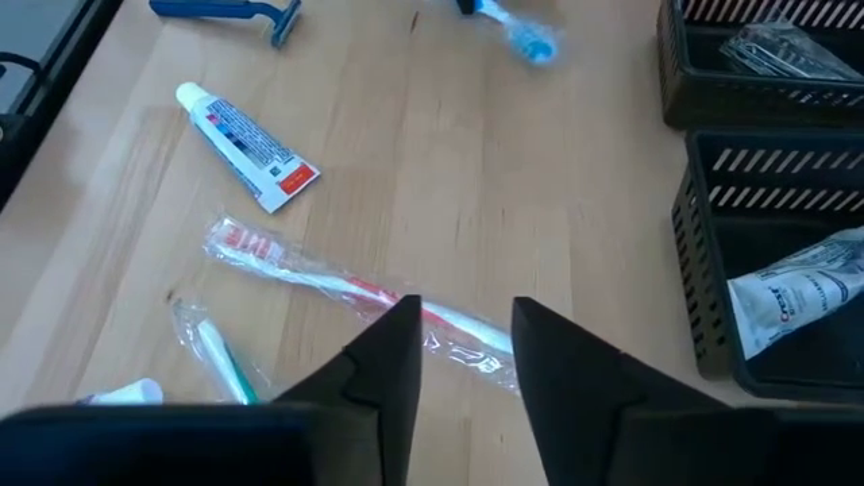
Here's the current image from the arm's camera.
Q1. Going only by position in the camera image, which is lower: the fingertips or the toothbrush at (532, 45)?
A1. the fingertips

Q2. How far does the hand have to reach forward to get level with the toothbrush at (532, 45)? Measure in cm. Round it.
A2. 22

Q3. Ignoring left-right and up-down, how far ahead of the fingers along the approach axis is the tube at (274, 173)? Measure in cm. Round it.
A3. 15

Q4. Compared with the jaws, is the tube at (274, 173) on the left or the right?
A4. left

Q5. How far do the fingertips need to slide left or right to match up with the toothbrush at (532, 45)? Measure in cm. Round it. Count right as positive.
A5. +6

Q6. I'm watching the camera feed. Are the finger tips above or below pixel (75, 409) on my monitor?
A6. above

